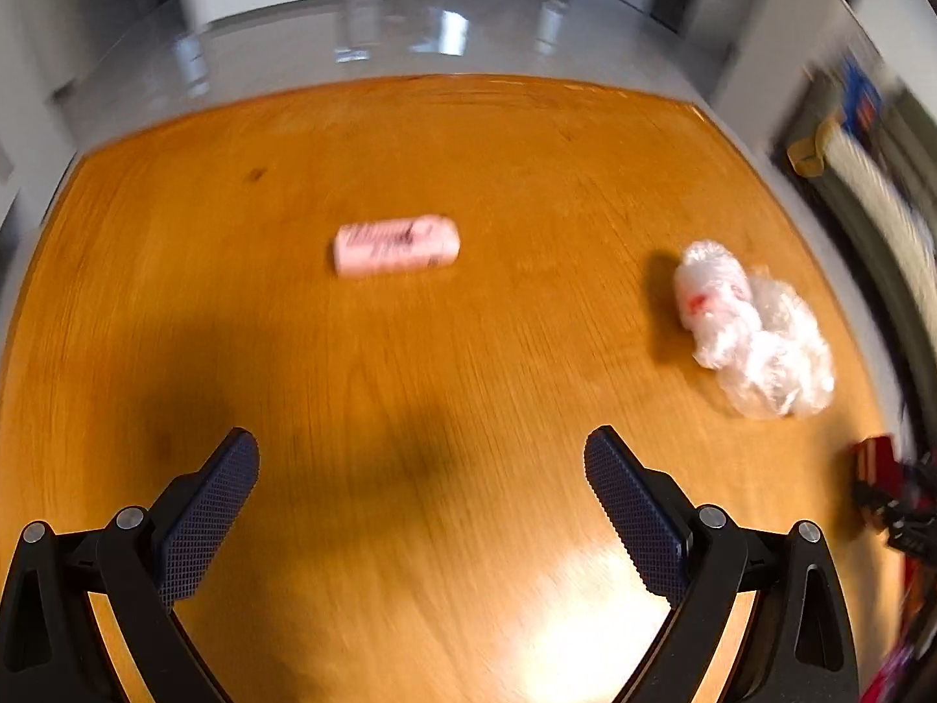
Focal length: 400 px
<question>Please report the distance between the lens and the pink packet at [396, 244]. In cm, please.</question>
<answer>20.6cm from the camera.</answer>
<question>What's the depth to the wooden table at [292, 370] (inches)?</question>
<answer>Around 7.3in.</answer>
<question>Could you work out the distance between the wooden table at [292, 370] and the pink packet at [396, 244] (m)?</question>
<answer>I get 0.083m.</answer>
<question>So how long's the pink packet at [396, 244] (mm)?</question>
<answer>Somewhere around 68mm.</answer>
